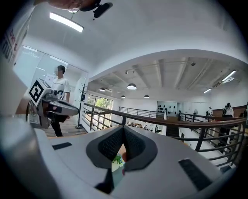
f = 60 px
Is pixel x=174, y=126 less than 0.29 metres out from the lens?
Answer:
no
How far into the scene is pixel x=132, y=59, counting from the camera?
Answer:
approximately 1.17 metres
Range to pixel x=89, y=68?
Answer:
approximately 2.34 metres
